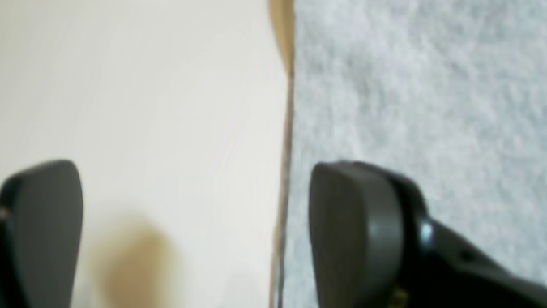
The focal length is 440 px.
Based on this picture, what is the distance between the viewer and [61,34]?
25.9 cm

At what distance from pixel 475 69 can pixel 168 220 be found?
0.486 ft

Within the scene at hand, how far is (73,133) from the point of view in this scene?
0.759 feet

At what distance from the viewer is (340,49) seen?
220 mm

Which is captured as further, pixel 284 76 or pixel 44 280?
pixel 284 76

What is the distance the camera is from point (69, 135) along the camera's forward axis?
9.11 inches

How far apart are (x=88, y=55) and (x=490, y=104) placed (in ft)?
0.668

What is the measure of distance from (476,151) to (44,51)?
9.26 inches

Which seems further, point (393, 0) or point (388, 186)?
point (393, 0)

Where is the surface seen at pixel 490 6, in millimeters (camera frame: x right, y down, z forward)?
(90, -61, 212)

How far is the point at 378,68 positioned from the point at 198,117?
8.7 centimetres

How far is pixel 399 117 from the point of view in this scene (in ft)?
0.664

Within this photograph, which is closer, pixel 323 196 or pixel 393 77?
pixel 323 196

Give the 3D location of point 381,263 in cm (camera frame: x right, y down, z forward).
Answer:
(1.8, 1.9, 7.8)

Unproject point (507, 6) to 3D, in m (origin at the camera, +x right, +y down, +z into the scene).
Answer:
(0.096, -0.060, 0.210)

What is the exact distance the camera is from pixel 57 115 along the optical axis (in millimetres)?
238

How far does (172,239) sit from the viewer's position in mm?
201

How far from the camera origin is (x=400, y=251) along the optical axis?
0.259ft

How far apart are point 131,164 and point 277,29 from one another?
10.0 cm

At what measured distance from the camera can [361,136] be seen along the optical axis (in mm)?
203

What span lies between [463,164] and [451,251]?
0.389 feet
